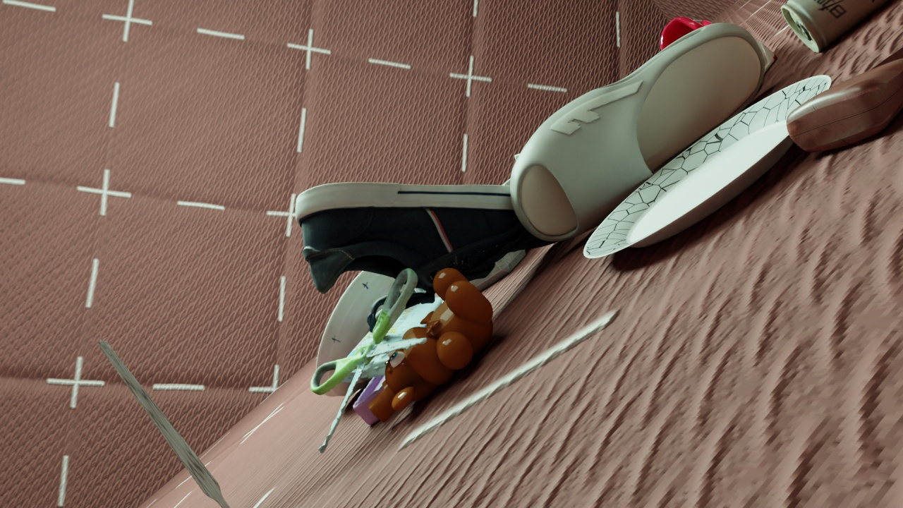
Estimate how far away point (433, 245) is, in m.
0.574
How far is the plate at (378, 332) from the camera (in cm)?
79.0
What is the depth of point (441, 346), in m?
0.486
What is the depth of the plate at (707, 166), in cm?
44.5
